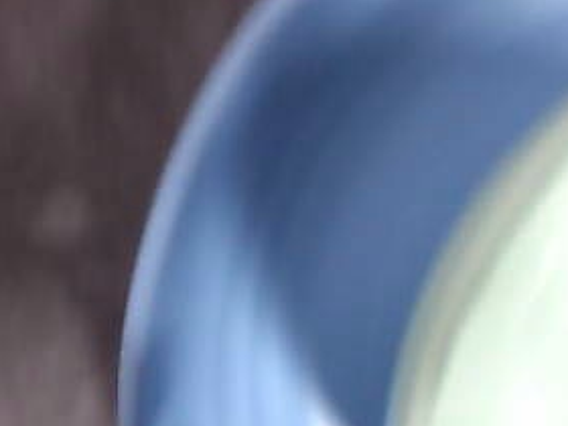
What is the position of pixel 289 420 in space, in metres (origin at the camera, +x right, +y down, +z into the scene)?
(0.001, 0.035, 0.157)

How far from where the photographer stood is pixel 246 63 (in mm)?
138

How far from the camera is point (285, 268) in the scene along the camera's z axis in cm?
15.3

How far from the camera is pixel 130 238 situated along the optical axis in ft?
0.526

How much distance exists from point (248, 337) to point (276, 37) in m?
0.049

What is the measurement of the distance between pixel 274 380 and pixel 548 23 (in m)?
0.078

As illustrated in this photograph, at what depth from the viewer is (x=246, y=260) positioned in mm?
149

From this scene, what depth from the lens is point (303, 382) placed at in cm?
15.7

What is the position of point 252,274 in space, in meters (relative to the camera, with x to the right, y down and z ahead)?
(-0.005, 0.010, 0.151)

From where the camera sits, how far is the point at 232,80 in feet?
0.453

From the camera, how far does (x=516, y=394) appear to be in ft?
0.517

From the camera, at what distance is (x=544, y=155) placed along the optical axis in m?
0.123

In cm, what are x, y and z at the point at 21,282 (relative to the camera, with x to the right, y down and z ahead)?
(-4.3, 1.2, 15.9)

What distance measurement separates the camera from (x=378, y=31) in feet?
0.488

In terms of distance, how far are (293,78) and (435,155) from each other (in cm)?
3.1

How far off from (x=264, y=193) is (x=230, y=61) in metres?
0.023

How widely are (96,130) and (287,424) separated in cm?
5.9
